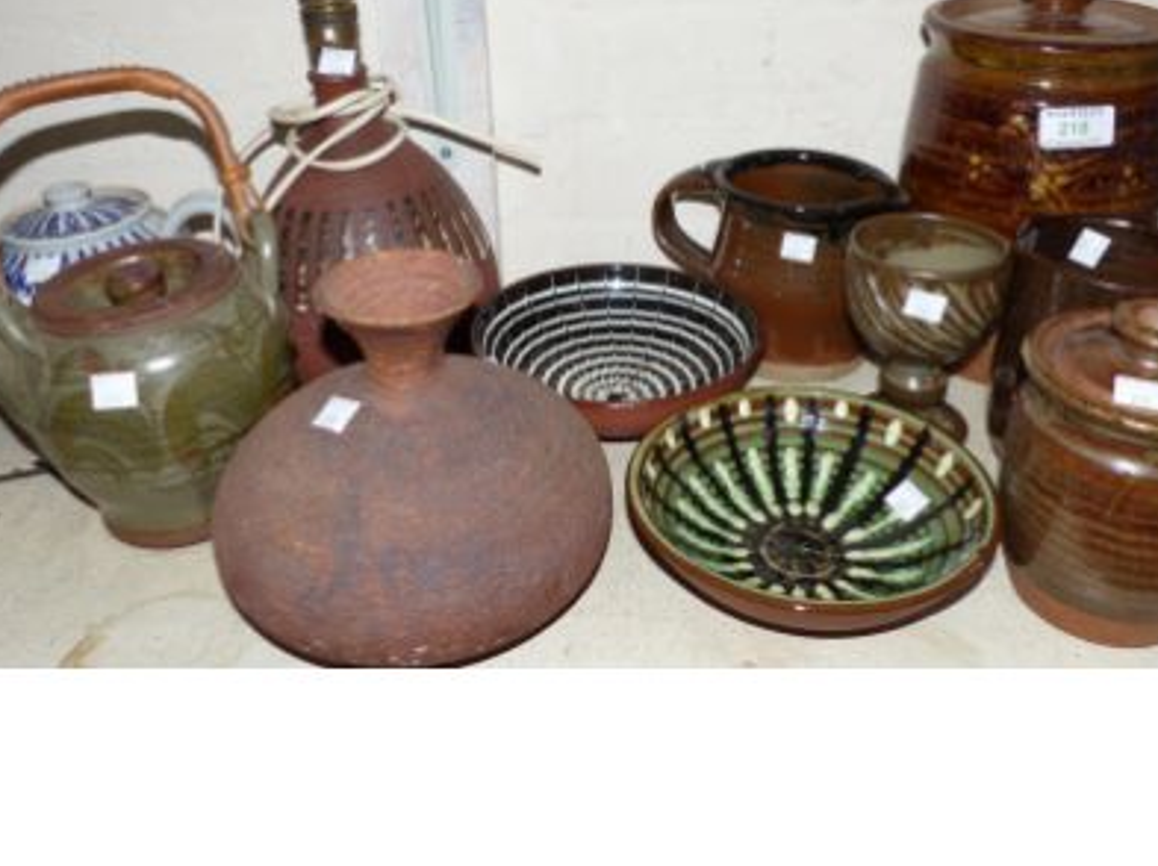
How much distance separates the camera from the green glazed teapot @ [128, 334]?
~74.9 cm
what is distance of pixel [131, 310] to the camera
~75.5 cm
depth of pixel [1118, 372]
~70.2 cm
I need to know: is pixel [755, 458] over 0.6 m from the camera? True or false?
True
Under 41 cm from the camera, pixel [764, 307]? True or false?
False
